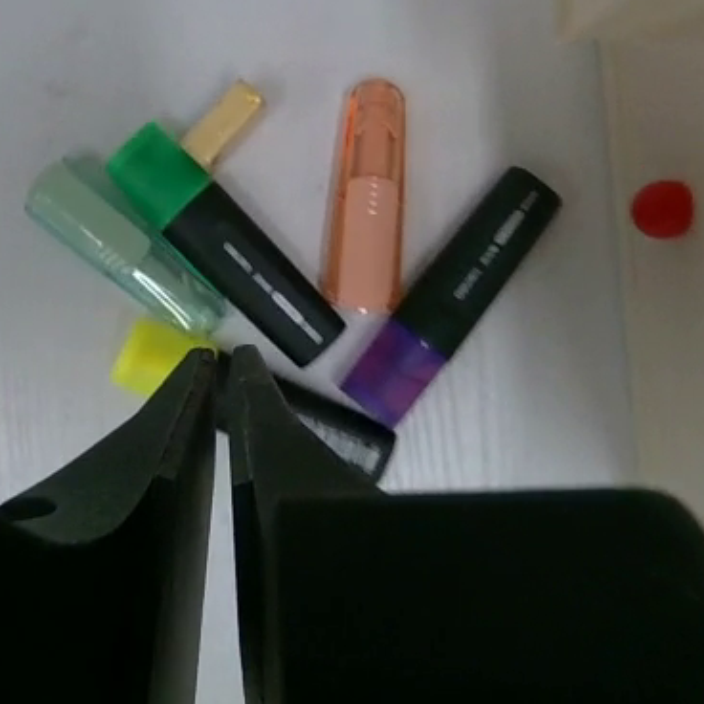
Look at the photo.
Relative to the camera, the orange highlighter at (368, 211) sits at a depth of 27.1 centimetres.
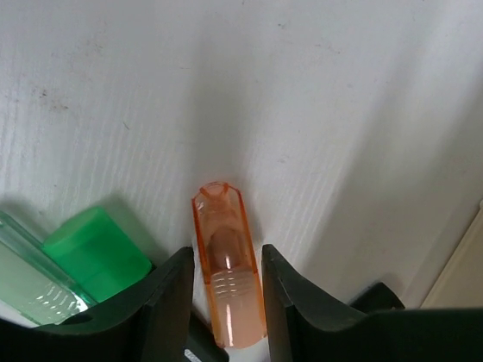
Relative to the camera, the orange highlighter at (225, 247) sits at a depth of 13.5 centimetres.
